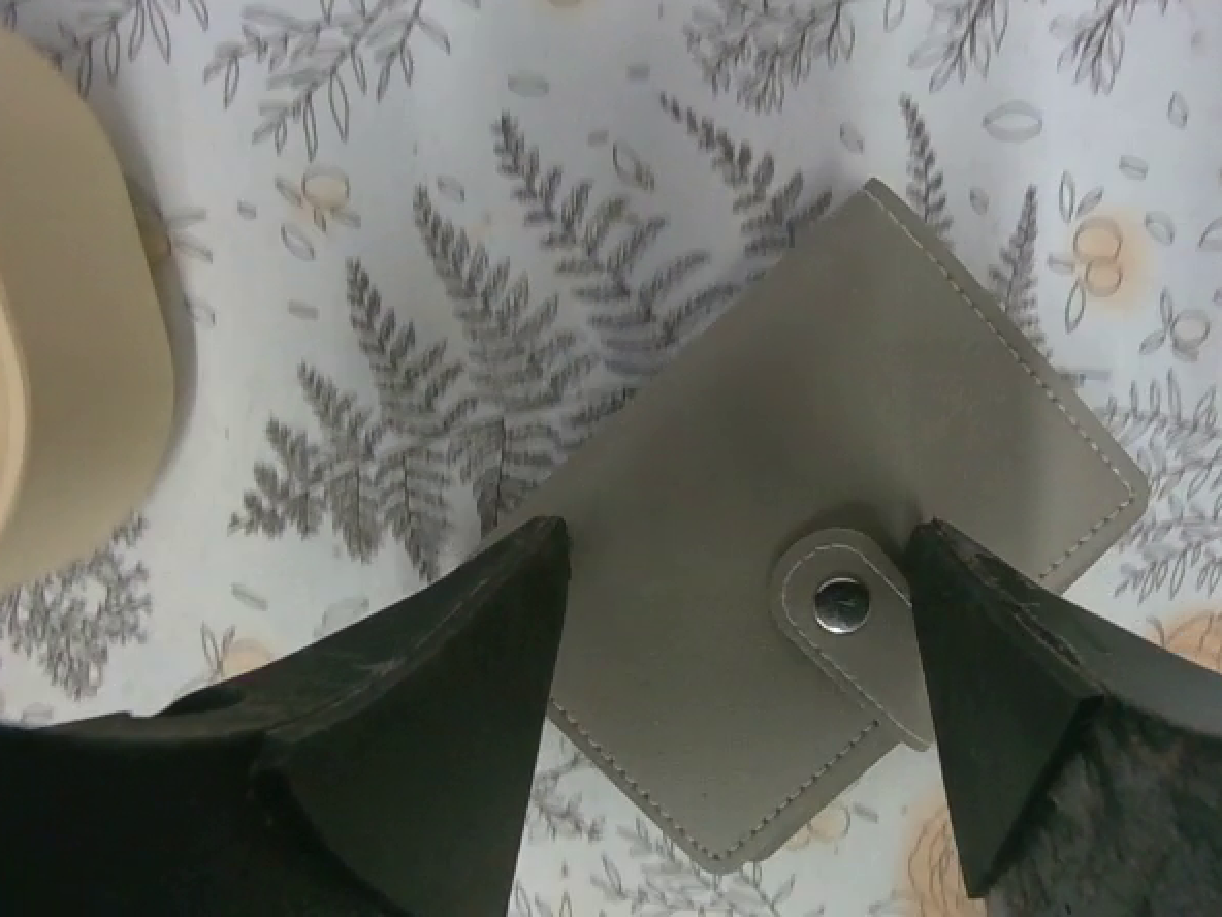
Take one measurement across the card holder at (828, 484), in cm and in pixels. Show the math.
Actual span ≈ 10.3 cm
Edges: (587, 755), (1026, 339)
Apparent span = sqrt((1026 - 587)^2 + (755 - 339)^2) = 605 px
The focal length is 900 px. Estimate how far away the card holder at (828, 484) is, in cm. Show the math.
Depth = focal length * actual span / apparent span = 900 * 10.3 / 605 = 15.3 cm
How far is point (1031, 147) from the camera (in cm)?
16.1
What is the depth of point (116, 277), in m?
0.14
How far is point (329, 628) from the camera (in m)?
0.17
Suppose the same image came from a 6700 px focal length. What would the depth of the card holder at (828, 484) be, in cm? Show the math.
Depth = focal length * actual span / apparent span = 6700 * 10.3 / 605 = 114.1 cm
